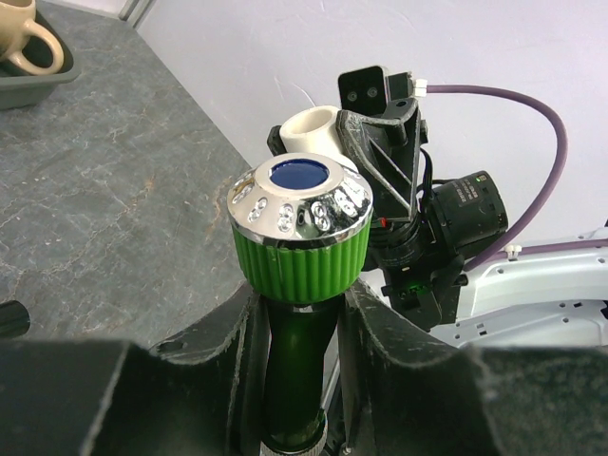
The white elbow fitting stays put; to reach it, must the chrome cap near 302,199 move farther from the camera or closer to it?
Farther.
Is the chrome cap near 302,199 narrow enough to fit in the gripper, which opens to 6.4 cm? Yes or no?
Yes.
